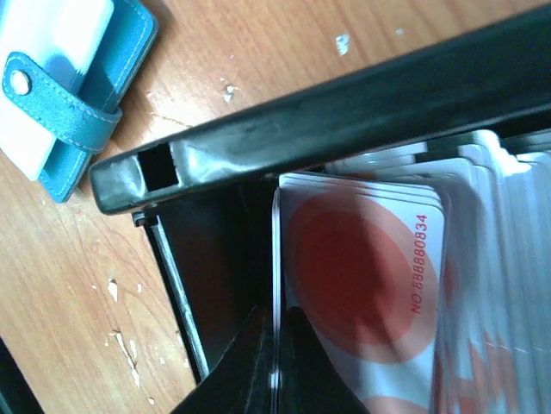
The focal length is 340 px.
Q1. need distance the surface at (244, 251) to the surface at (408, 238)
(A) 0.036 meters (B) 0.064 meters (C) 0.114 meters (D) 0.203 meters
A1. B

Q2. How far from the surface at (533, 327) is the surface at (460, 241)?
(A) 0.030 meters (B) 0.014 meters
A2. A

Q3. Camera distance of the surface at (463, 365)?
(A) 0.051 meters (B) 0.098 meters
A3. B

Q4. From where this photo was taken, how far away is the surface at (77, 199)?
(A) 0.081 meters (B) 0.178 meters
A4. B

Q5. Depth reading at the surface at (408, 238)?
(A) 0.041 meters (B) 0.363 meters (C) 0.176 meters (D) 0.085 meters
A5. D

